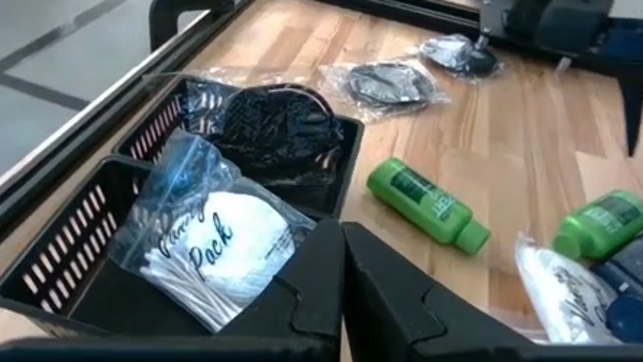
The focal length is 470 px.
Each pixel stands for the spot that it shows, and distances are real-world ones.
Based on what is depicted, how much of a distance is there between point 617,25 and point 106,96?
0.41 meters

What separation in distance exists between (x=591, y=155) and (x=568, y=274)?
0.748ft

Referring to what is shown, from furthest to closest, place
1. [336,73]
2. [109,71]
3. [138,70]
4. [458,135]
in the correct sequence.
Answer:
[109,71]
[336,73]
[458,135]
[138,70]

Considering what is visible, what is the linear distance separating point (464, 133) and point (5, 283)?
417 mm

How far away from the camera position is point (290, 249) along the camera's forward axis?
0.884ft

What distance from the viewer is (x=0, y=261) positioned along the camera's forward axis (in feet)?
0.96

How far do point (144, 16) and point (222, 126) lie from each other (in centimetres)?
258.3

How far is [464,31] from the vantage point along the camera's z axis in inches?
26.27

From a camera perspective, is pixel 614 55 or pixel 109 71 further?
pixel 109 71

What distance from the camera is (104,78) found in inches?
81.77

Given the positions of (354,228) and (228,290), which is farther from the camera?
(228,290)

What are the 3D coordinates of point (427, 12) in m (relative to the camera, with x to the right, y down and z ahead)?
(0.153, -0.245, 0.681)

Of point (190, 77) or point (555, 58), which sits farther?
point (555, 58)

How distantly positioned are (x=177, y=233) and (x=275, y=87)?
137mm

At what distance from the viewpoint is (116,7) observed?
2619mm

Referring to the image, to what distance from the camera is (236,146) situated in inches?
14.12

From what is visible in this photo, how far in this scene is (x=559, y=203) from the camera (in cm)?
43.3

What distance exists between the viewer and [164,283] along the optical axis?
288 millimetres

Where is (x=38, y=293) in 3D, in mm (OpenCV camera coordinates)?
(-158, 63, 253)

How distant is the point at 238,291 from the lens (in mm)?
270

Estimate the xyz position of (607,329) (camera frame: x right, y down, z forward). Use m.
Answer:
(0.181, 0.094, 0.308)

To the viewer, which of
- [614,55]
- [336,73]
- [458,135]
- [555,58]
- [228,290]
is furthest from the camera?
[555,58]

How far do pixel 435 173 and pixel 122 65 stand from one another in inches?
83.18
